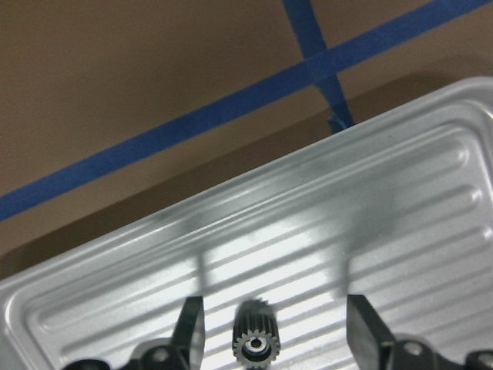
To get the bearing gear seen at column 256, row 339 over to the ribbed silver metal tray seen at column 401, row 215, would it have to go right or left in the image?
right

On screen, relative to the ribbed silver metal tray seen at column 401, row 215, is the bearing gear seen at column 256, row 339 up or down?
down

